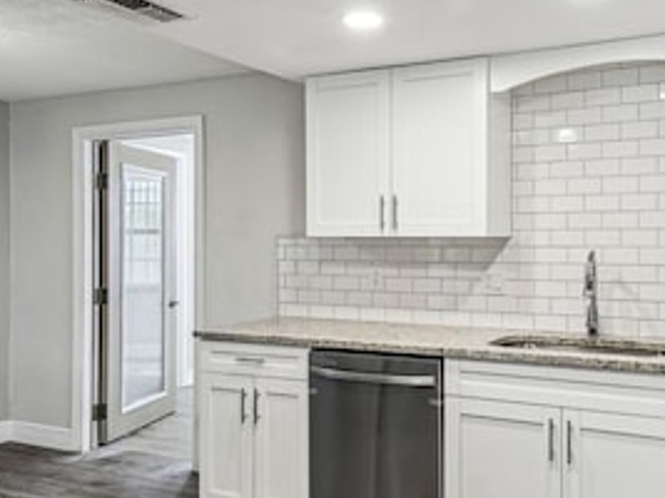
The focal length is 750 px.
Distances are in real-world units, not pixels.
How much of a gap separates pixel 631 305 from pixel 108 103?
11.5ft

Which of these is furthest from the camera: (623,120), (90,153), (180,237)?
(180,237)

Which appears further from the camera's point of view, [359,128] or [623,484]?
[359,128]

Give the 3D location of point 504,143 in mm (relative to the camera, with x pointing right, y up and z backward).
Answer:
(811, 495, -3438)

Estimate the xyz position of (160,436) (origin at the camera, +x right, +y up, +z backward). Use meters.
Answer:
(-1.16, -1.30, -5.44)

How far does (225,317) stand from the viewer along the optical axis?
448cm

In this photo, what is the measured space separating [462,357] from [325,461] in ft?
2.62

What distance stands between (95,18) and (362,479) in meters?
2.28

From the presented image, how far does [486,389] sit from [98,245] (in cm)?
317

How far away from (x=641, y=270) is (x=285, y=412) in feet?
5.56

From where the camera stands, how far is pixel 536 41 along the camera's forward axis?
3060 mm

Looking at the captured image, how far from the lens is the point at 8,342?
5.47 meters

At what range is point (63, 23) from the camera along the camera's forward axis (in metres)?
3.52

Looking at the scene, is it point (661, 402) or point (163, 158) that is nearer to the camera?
point (661, 402)

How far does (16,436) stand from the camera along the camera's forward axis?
17.8 feet

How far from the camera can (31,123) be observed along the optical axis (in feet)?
17.6

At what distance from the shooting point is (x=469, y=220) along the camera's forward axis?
10.9 ft

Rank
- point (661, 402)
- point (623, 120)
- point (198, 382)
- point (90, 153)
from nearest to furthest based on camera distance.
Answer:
point (661, 402), point (623, 120), point (198, 382), point (90, 153)

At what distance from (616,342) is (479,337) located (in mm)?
591

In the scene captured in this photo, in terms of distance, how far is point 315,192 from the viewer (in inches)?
150

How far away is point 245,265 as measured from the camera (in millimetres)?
4417

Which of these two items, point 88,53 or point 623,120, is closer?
point 623,120

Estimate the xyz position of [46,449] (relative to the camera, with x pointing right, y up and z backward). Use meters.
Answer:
(-1.83, -1.30, -5.19)
